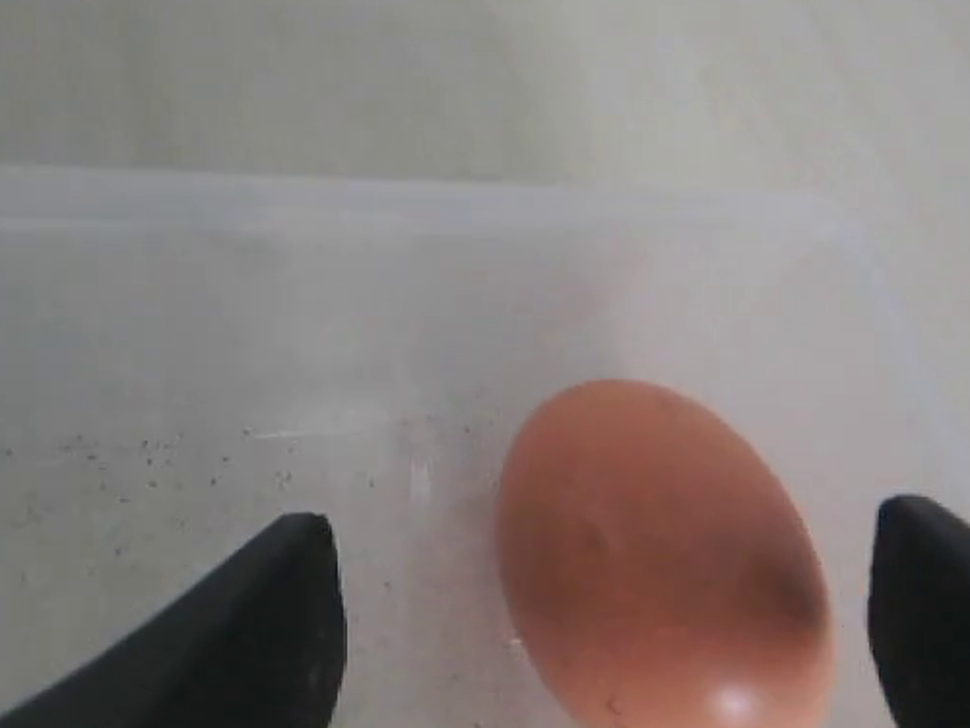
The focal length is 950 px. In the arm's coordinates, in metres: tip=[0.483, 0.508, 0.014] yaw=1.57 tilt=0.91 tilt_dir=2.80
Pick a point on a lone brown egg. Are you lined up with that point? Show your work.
Lone brown egg: pixel (664, 581)
Where the gripper would land if it went straight down: (605, 579)
Offset right in the picture ≈ 0.006 m
Offset up in the picture ≈ -0.001 m
Picture right, in the arm's axes = (cos(yaw), sin(yaw)) = (cos(1.57), sin(1.57)) = (0.001, 1.000)
Picture up, in the arm's axes = (-sin(yaw), cos(yaw)) = (-1.000, 0.001)
Move = offset right × picture right + offset up × picture up = 0.006 × (0.001, 1.000) + (-0.001) × (-1.000, 0.001) = (0.001, 0.006) m
New position = tip + move = (0.483, 0.508) + (0.001, 0.006) = (0.484, 0.514) m
Length of the move = √(0.001² + 0.006²) = 0.006 m
Lined up (within 0.02 m)? 0.006 < 0.02, so yes
